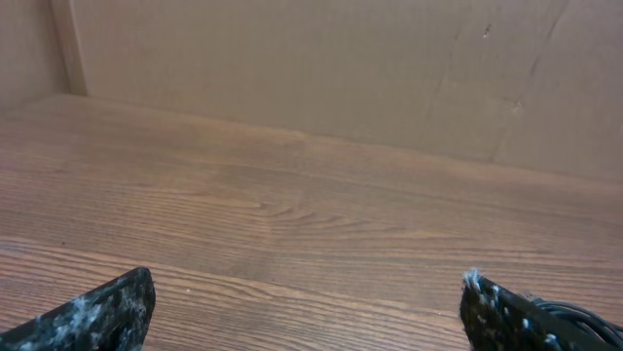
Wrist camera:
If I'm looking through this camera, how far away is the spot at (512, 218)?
444 millimeters

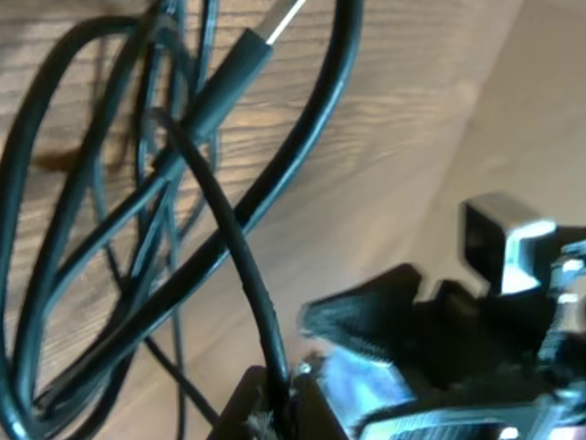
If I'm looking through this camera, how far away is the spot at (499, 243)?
249 millimeters

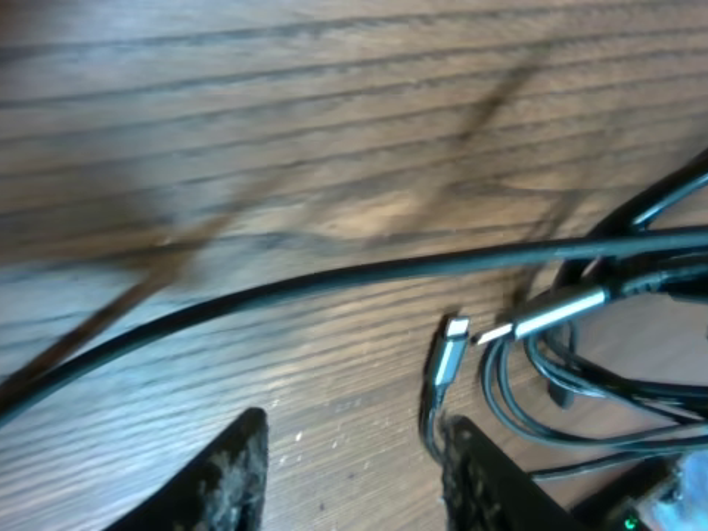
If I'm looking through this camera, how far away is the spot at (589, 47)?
124 millimeters

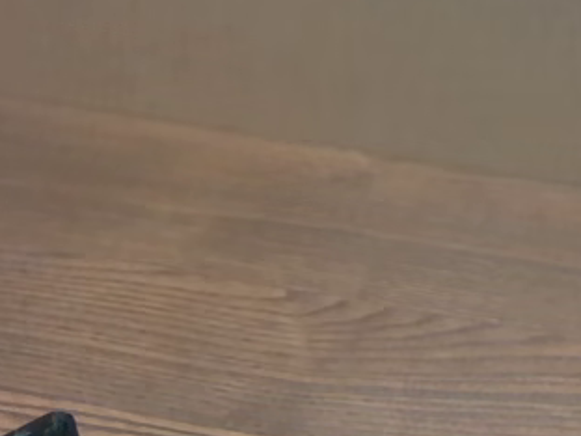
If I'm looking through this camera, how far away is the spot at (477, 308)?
394 millimeters

